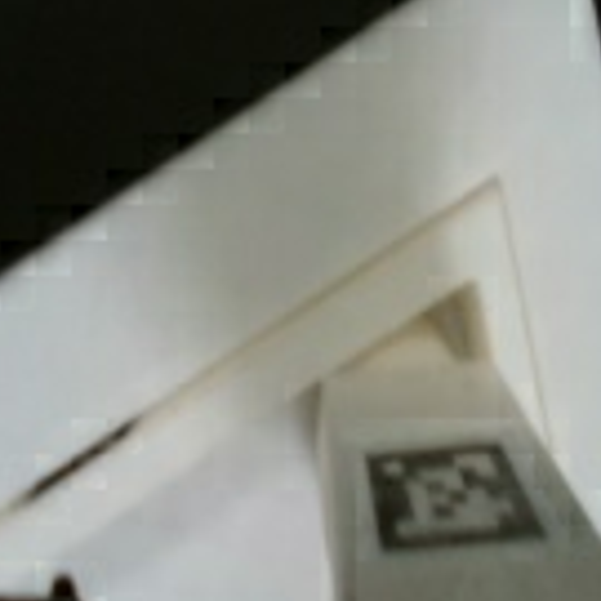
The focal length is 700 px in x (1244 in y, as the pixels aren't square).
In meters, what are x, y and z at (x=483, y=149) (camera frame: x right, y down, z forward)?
(0.031, -0.014, 0.118)

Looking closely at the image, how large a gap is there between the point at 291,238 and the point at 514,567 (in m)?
0.05

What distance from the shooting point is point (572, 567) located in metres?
0.08

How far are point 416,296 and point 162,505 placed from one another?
0.06m

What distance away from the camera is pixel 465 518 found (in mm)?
91

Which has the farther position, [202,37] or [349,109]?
[202,37]

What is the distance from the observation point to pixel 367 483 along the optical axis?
0.10 m

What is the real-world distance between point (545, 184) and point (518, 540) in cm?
4.5

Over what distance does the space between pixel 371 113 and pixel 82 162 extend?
0.06 metres

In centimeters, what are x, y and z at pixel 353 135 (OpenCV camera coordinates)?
(0.9, -1.6, 11.7)

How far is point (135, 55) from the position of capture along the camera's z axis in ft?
0.47

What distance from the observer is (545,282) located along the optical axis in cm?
12.0

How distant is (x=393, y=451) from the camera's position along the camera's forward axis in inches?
4.22

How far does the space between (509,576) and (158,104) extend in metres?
0.09

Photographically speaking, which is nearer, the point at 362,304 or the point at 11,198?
the point at 362,304

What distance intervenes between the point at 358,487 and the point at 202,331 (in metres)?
0.04

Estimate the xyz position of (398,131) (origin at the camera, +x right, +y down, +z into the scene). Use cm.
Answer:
(1.7, -1.6, 11.7)

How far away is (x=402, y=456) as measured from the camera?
105mm

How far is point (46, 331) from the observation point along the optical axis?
12.1 centimetres

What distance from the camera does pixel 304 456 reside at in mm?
149

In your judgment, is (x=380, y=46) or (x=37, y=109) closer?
(x=380, y=46)
